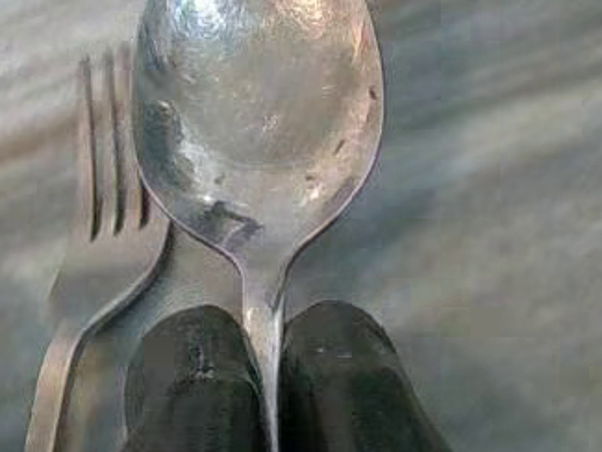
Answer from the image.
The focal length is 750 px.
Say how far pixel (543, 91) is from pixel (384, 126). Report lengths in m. 0.024 m
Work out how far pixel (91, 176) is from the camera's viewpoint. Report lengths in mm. 143 mm
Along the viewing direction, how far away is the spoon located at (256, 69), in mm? 125 mm
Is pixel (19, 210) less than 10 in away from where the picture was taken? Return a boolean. true
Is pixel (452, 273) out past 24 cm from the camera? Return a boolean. false
